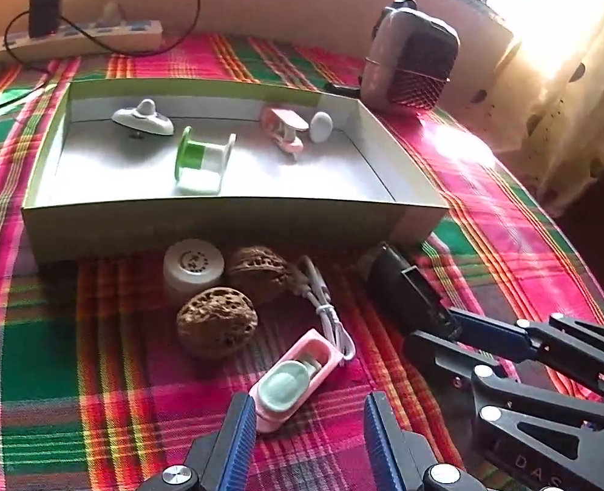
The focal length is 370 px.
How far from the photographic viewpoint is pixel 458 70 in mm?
676

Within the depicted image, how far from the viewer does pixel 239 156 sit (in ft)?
0.838

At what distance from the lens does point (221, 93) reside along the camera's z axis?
0.269 metres

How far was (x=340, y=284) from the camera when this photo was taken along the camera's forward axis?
0.201m

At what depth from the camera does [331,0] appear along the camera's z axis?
0.513 metres

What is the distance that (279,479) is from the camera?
4.70 inches

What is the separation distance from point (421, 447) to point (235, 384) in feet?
0.279

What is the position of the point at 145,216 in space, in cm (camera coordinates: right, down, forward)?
(-6.9, -1.4, 15.5)

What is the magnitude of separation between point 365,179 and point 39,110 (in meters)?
0.277

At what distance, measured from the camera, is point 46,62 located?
0.318 m

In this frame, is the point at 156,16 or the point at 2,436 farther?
the point at 156,16

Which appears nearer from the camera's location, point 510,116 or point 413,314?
point 413,314

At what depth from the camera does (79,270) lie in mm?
156

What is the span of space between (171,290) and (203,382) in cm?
4.2

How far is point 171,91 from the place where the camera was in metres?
0.252

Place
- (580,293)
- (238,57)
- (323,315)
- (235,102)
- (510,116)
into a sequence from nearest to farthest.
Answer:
1. (323,315)
2. (235,102)
3. (580,293)
4. (238,57)
5. (510,116)

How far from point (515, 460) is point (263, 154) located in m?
0.241

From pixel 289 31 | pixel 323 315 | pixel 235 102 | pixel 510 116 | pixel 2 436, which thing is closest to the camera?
pixel 2 436

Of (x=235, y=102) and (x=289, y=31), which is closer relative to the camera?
(x=235, y=102)

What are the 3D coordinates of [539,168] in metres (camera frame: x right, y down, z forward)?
(0.542, -0.200, 0.729)

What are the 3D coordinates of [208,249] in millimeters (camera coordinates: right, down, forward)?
(-42, 1, 165)

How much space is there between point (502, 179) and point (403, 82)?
0.172m

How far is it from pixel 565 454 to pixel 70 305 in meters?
0.209
